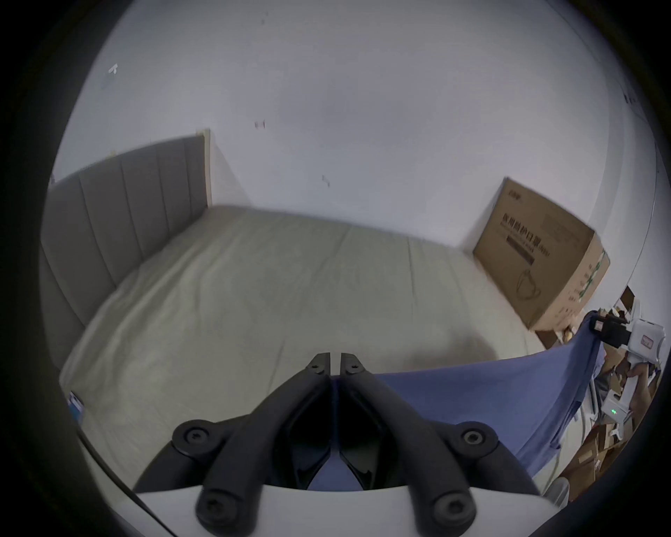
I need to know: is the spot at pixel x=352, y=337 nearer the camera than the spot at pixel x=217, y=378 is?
No
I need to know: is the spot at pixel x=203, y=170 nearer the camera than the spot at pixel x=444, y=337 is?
No
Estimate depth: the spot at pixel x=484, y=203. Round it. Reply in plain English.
The camera sees the spot at pixel x=484, y=203 at a depth of 85 cm.
